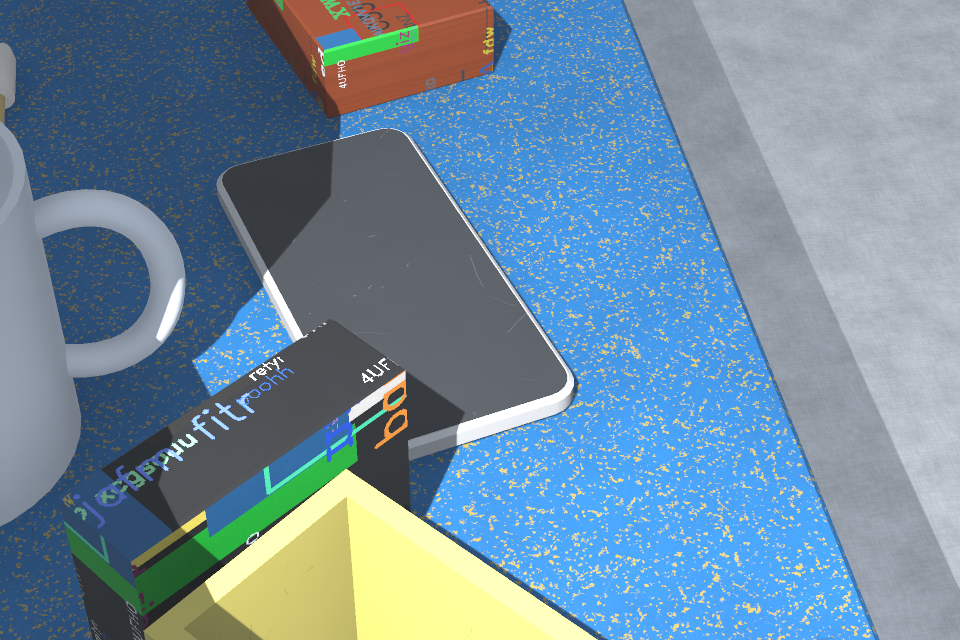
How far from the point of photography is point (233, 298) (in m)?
0.554

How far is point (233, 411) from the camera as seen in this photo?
1.379ft

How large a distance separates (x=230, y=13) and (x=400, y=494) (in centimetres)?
28.4

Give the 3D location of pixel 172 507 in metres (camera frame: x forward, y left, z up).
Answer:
(0.398, 0.071, -0.043)

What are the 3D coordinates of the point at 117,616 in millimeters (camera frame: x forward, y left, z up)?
(414, 87, -71)

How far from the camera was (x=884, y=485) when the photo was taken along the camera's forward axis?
1614 mm

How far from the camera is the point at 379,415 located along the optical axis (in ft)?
1.423

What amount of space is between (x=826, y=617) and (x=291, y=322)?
7.32 inches

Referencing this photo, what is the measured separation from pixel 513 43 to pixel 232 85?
0.357 feet

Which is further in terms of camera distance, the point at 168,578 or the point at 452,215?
the point at 452,215

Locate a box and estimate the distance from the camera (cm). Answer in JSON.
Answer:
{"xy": [234, 475], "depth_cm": 40.5}

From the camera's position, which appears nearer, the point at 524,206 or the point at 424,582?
the point at 424,582

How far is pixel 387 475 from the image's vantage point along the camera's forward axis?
0.451 metres

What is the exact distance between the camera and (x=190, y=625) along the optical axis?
372 millimetres

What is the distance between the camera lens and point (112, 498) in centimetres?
40.0

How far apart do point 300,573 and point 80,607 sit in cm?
9.4

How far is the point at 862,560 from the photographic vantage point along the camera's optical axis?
5.078 feet

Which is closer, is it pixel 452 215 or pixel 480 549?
pixel 480 549

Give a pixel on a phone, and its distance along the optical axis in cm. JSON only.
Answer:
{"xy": [397, 282], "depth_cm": 54.7}
